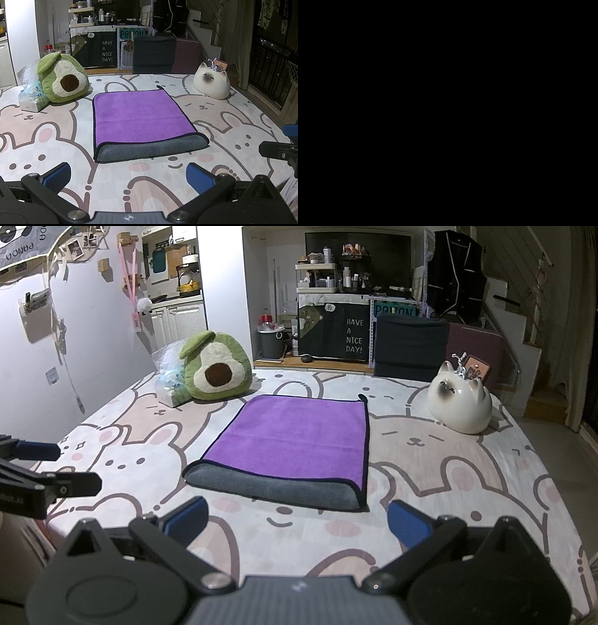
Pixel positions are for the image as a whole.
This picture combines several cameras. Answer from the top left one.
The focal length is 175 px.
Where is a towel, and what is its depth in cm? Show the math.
Pixel: (140, 121)
Endpoints: (93, 128), (191, 122)
Size in pixels = sqrt((191 - 93)^2 + (128 - 122)^2) = 98 px
Real size ≈ 29.5 cm
Distance from the camera = focal length * real size / size in pixels = 175 * 29.5 / 98 = 52.7 cm
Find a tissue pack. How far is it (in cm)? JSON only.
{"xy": [31, 99], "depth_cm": 51.8}
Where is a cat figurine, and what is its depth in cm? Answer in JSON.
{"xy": [212, 84], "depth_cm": 63.9}
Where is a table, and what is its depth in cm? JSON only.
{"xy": [11, 139], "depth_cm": 43.0}
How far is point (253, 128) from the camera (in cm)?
50.7
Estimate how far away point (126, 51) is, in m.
2.130
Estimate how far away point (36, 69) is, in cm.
53.2
